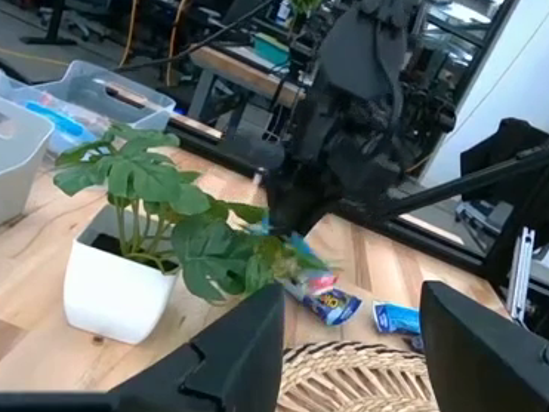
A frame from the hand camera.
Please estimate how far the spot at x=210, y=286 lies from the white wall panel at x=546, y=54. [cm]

They're about 468.2 centimeters apart.

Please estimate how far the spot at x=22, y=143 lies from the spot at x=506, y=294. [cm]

They're about 68.7 centimeters apart.

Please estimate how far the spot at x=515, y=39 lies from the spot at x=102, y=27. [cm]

They're about 340.0 centimeters apart.

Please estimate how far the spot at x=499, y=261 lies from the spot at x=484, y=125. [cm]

They're about 389.8 centimeters apart.

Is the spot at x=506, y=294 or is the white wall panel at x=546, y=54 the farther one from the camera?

Looks like the white wall panel at x=546, y=54.

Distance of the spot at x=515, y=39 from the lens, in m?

4.037 meters, roughly.

